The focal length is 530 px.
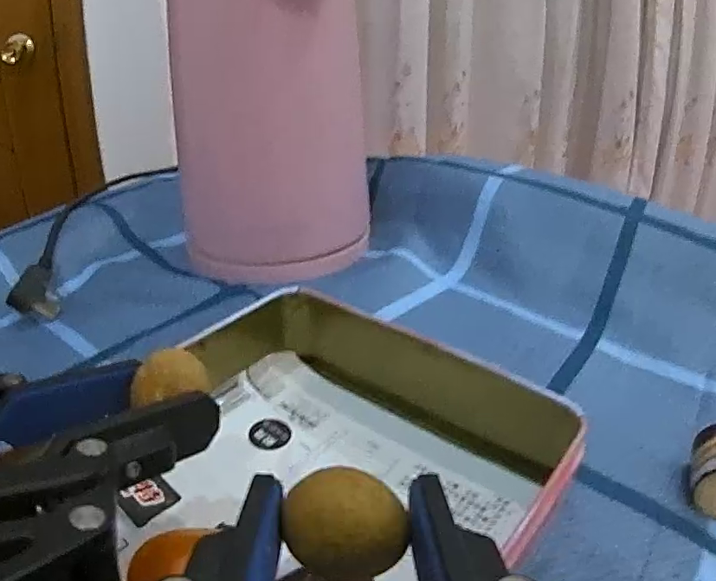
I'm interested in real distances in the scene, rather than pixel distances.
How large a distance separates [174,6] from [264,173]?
0.417 feet

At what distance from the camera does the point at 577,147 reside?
1274 mm

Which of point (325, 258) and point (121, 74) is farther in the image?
point (121, 74)

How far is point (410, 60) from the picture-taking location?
0.964 metres

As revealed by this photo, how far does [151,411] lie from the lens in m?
0.128

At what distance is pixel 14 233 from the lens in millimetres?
377

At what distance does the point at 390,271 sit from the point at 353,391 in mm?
122

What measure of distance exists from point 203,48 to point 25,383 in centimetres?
23.4

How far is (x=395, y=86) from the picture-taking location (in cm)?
99.2

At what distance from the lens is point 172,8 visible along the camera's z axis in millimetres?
289

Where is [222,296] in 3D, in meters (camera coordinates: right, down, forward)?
(-0.086, 0.003, 0.333)

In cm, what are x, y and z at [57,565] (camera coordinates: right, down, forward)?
(-4.9, 4.3, 6.7)

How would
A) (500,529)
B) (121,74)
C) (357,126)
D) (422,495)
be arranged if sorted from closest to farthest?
(422,495)
(500,529)
(357,126)
(121,74)

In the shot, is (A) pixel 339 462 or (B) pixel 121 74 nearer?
(A) pixel 339 462

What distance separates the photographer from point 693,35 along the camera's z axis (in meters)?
1.216

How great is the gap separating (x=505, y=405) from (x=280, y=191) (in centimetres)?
20.0

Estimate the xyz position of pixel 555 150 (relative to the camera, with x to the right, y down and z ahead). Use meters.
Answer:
(0.489, -0.358, 1.231)

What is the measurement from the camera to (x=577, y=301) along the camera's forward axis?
0.315m

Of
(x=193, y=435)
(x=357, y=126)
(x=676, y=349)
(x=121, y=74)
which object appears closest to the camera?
(x=193, y=435)

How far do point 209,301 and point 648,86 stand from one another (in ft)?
4.405

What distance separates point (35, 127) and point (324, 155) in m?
0.825

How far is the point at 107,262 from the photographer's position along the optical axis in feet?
1.205

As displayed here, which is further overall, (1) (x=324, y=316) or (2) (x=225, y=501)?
(1) (x=324, y=316)
